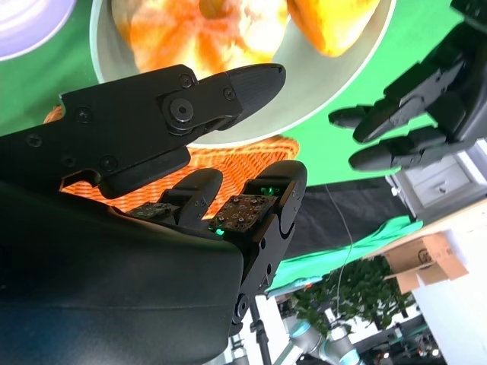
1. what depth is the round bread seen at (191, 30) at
Roughly 17.6cm
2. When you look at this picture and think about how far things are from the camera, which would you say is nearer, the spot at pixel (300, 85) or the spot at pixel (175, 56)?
The spot at pixel (175, 56)
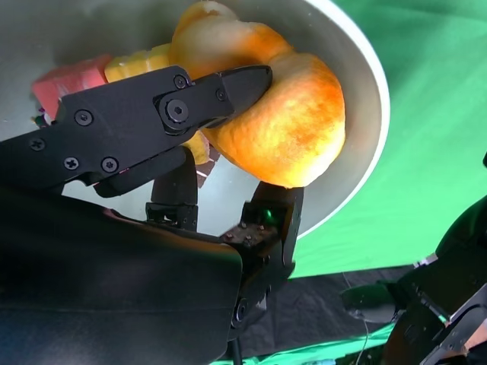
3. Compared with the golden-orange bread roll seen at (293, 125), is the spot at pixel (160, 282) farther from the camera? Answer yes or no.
No
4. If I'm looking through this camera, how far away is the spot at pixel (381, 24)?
Roughly 19.2cm
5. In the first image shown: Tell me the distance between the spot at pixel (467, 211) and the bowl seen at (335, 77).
Roughly 203.2cm
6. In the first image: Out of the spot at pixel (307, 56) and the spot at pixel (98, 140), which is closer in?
The spot at pixel (98, 140)
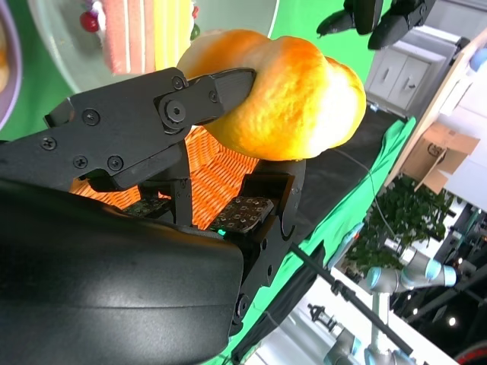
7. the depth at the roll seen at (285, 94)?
Roughly 12.9cm
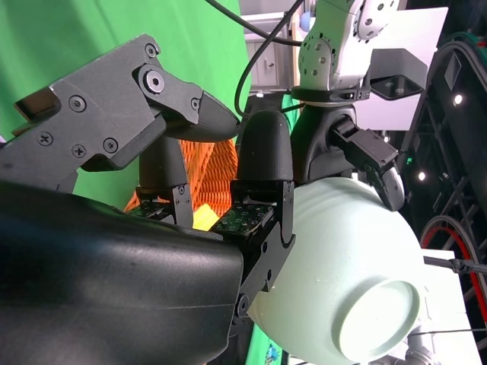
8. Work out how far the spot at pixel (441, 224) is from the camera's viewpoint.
Roughly 496.2cm
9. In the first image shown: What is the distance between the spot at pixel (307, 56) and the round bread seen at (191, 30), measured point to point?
Roughly 13.4cm
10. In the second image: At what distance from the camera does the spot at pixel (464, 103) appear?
Roughly 27.3cm
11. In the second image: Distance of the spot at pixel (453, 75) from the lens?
Roughly 24.2cm
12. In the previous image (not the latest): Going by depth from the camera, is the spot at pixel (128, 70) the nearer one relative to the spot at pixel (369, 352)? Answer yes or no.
Yes
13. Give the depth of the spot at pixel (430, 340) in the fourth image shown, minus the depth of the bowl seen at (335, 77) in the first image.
123.3cm
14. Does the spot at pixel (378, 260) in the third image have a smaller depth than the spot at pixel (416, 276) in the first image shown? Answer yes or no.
No
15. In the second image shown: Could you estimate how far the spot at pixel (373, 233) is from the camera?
Roughly 48.5cm
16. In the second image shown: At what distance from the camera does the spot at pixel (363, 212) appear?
Roughly 41.6cm
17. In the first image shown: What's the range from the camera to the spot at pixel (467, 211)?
Roughly 180.6cm
